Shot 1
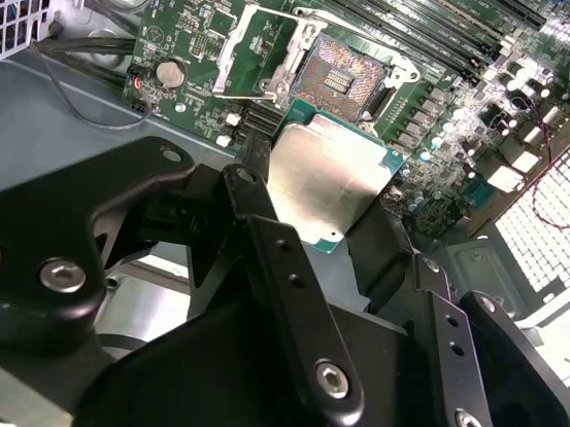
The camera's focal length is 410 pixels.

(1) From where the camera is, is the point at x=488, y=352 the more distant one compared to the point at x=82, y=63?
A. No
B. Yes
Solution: A
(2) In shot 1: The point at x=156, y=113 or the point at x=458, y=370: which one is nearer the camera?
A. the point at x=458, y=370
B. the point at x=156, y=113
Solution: A
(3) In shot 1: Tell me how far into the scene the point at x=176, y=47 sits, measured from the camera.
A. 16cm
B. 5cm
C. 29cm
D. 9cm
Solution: C
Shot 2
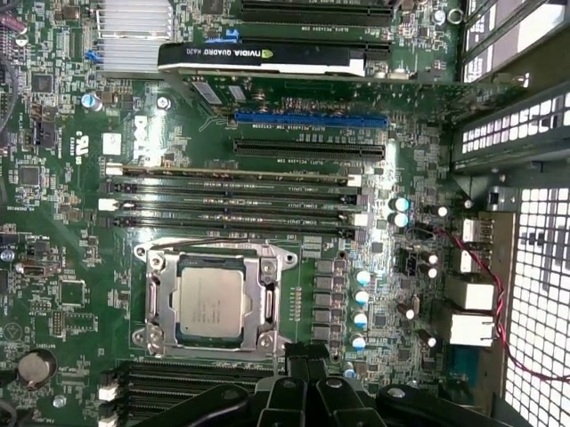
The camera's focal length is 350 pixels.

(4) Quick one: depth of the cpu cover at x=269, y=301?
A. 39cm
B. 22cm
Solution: B
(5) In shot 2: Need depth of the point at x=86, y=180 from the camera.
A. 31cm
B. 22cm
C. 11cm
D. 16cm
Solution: B
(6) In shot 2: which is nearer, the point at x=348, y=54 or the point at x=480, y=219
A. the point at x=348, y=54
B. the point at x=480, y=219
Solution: A
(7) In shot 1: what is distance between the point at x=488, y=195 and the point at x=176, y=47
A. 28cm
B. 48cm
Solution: A
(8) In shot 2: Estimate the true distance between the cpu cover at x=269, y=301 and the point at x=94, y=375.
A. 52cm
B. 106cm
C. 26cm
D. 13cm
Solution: D
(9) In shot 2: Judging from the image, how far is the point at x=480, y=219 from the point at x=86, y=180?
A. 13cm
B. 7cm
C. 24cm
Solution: C
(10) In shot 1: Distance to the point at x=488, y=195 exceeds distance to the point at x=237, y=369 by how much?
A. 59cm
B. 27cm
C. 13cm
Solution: B
